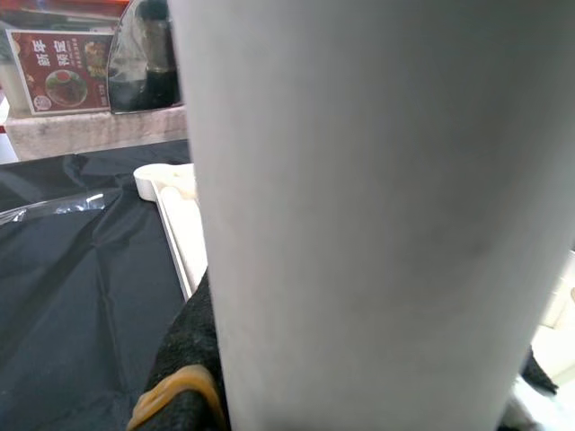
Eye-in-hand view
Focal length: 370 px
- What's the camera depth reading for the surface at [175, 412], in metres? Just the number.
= 0.060
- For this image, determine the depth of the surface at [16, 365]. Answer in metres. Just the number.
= 0.281
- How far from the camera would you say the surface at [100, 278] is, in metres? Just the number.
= 0.368
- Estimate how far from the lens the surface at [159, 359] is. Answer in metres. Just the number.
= 0.069
